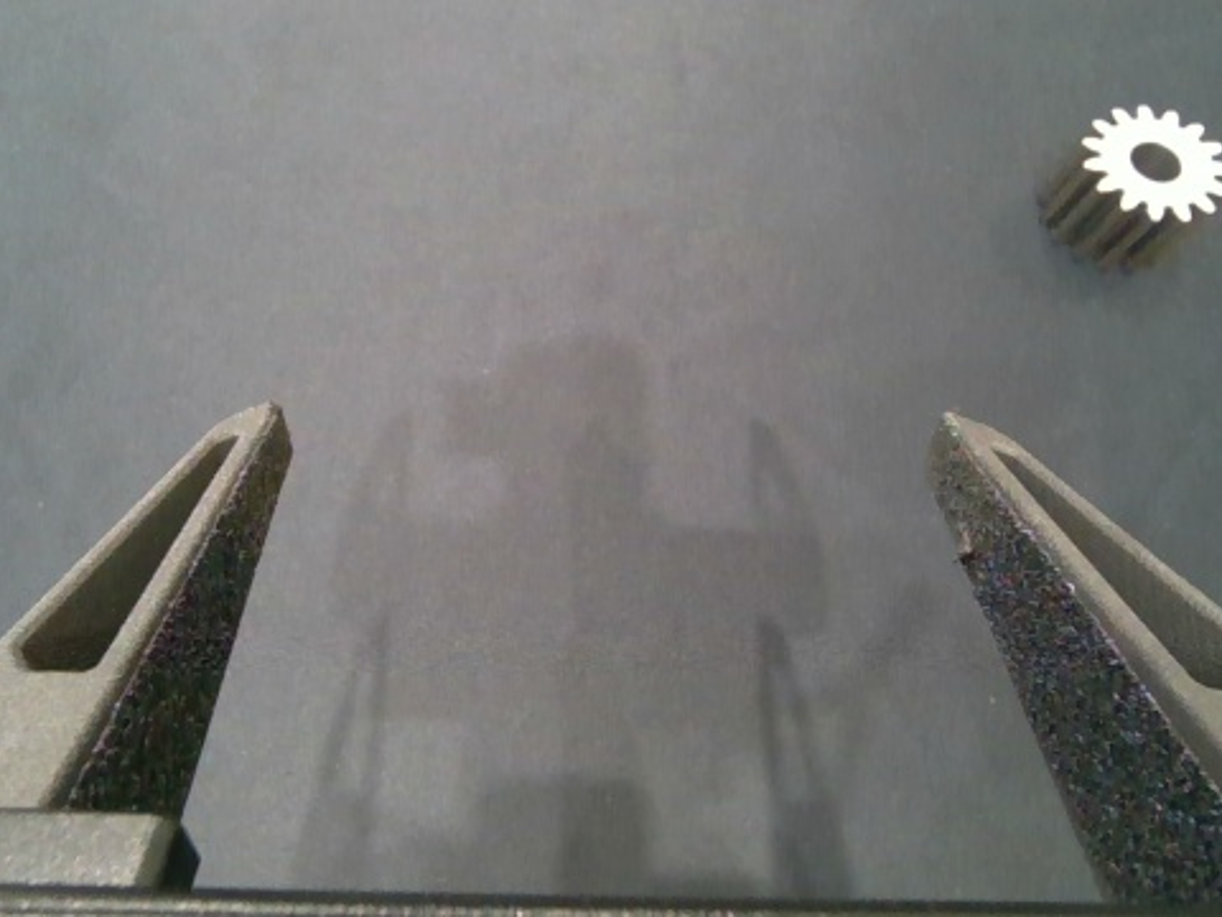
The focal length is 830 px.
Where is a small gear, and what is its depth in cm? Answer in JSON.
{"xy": [1131, 192], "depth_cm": 24.0}
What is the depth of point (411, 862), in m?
0.201
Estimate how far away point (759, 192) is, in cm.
27.1
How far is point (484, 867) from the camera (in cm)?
20.0
